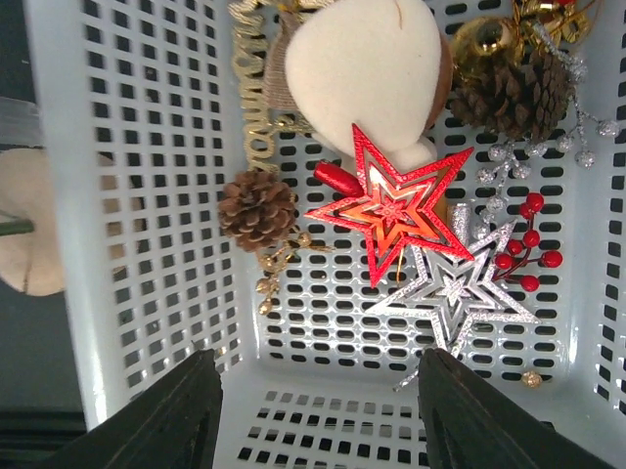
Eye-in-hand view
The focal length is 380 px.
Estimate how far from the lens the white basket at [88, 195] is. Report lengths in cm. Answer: 16.2 cm
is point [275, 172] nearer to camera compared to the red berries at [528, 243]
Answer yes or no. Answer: No
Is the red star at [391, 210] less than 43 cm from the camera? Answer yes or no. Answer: Yes
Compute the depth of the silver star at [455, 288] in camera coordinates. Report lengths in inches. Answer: 8.2 in
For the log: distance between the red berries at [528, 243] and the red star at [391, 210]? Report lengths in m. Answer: 0.067 m
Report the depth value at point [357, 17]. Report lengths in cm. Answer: 17.7 cm
